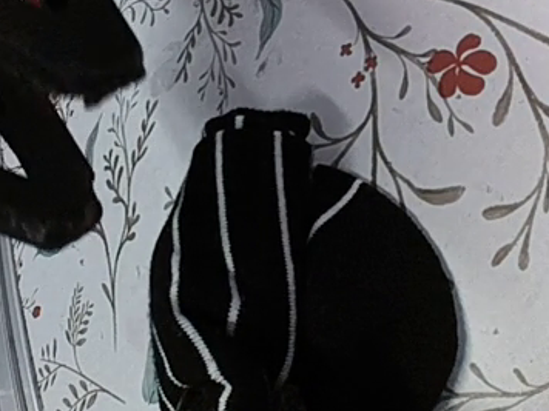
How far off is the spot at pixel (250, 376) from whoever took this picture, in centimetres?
9.1 centimetres.
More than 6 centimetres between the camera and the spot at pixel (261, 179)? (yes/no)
yes
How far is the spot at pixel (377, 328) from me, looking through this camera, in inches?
The camera is 3.7 inches from the spot at pixel (377, 328).
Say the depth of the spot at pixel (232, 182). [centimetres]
Roughly 10.7 centimetres.
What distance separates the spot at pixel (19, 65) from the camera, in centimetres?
Estimated at 6.8 centimetres.
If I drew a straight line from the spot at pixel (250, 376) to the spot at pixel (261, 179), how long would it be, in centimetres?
That's roughly 4.0 centimetres.
